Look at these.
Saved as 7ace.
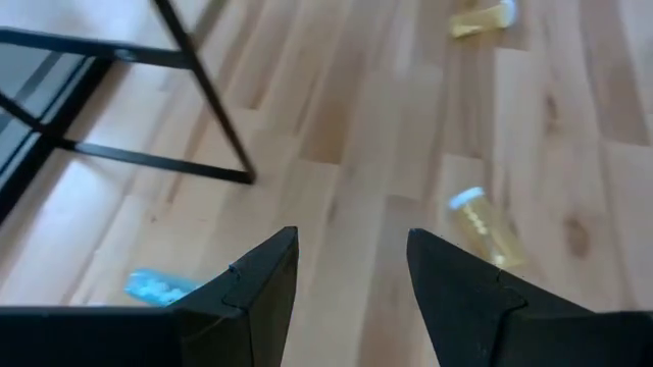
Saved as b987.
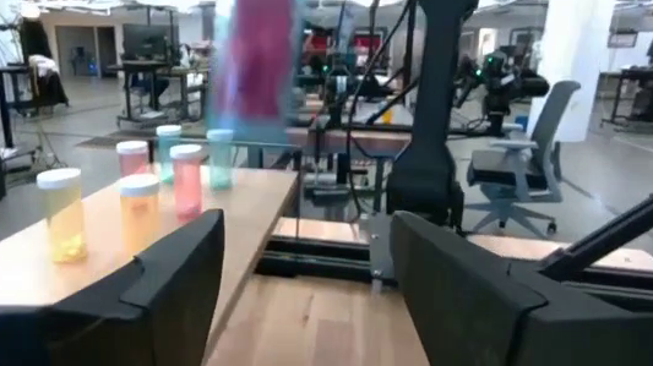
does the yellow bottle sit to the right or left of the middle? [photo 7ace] right
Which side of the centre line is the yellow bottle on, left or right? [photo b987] left
